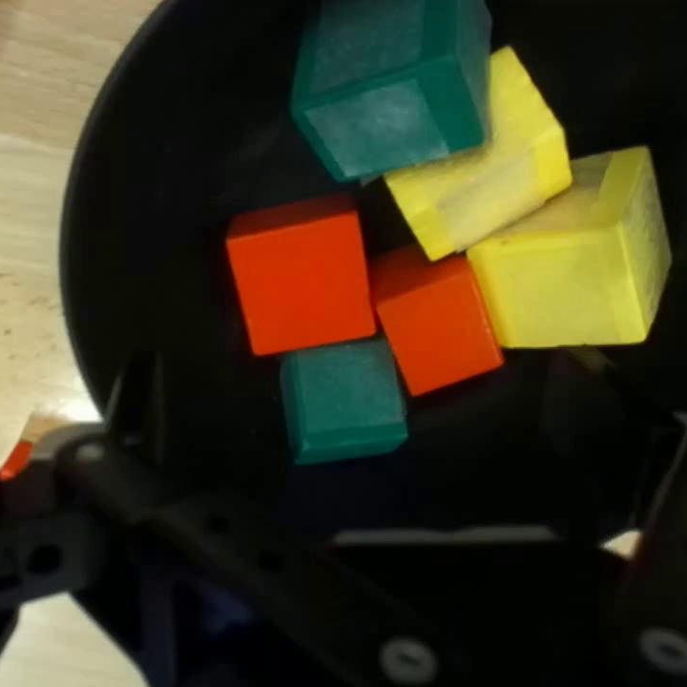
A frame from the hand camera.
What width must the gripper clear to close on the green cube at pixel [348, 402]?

My estimate is 3.6 cm.

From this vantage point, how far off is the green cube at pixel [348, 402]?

It's about 20.7 cm away.

